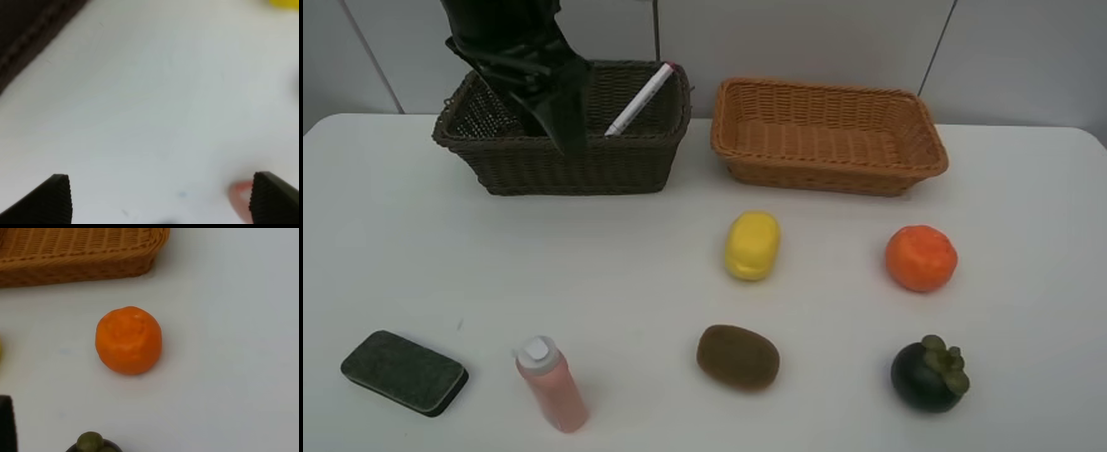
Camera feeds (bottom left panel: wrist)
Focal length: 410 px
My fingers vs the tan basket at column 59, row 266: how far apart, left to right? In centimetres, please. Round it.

11 centimetres left

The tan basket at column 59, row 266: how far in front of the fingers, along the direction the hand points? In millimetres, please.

381 millimetres

